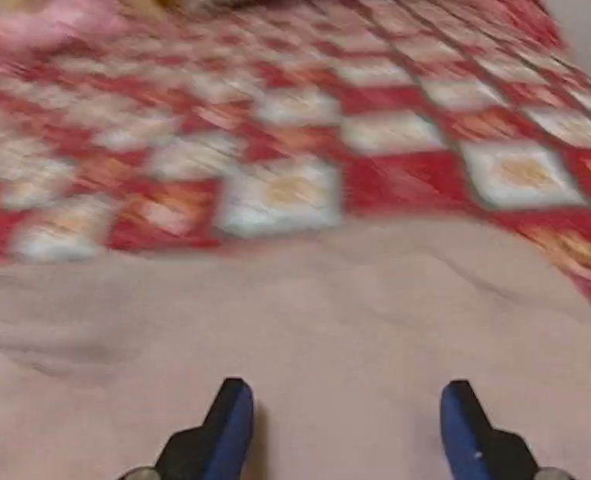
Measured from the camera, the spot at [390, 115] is 44.4 centimeters away.
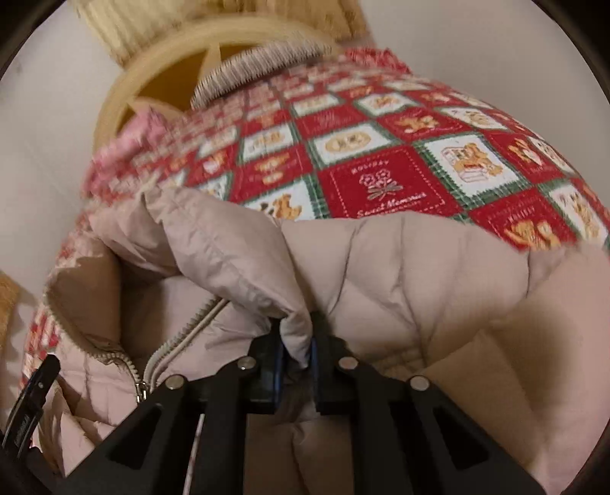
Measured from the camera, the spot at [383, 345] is 8.5 centimeters away.
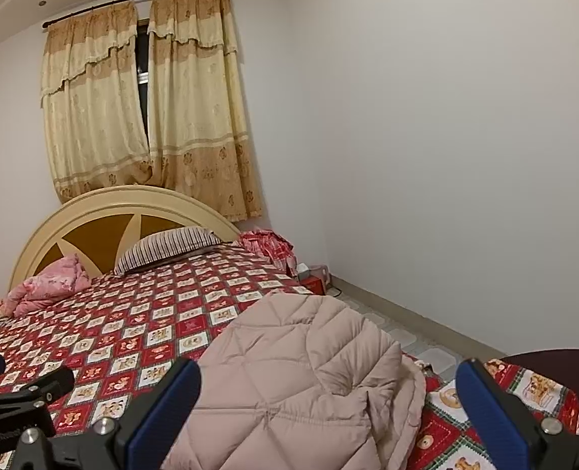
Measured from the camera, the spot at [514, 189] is 80.9 centimeters away.
